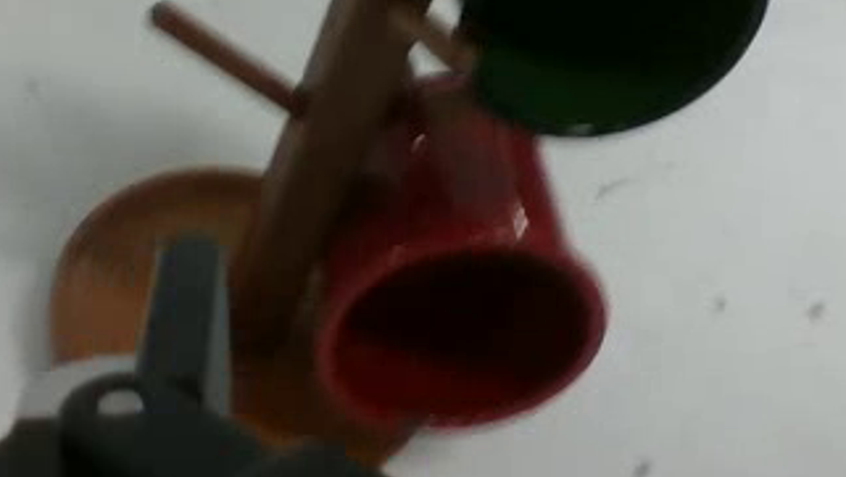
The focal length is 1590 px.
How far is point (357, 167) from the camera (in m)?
0.52
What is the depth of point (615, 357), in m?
0.66
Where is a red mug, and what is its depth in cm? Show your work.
Location: (465, 312)
Edge pixels: (343, 219), (598, 339)
Size in the image = √((598 - 343)² + (339 - 219)²) = 282 px
Real size ≈ 9.4 cm
Distance from the camera = focal length · real size / size in the image = 1590 · 9.4 / 282 = 53.0 cm
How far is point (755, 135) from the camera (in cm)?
76.9
